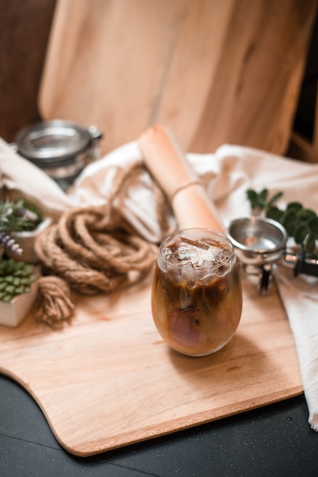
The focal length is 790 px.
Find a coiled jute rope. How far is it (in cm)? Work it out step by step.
Position in the image: (92, 252)
Opposite edges: (36, 318), (156, 187)
Apparent span = sqrt((156 - 36)^2 + (318 - 187)^2) = 178 px
True span: about 19.4 cm
Distance from the camera = focal length * true span / apparent span = 790 * 19.4 / 178 = 86.1 cm
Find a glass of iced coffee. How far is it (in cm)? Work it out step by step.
Position in the image: (196, 291)
Opposite edges: (196, 228), (196, 355)
Apparent span = 355 - 228 = 127 px
True span: about 12.0 cm
Distance from the camera = focal length * true span / apparent span = 790 * 12.0 / 127 = 74.6 cm
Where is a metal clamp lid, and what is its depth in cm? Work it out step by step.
Position in the image: (53, 140)
Opposite edges: (17, 145), (101, 136)
Apparent span = sqrt((101 - 17)^2 + (145 - 136)^2) = 84 px
True span: about 11.0 cm
Distance from the camera = focal length * true span / apparent span = 790 * 11.0 / 84 = 103.5 cm
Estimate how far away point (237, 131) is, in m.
1.094
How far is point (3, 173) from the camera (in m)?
0.907
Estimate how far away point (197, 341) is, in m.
0.750
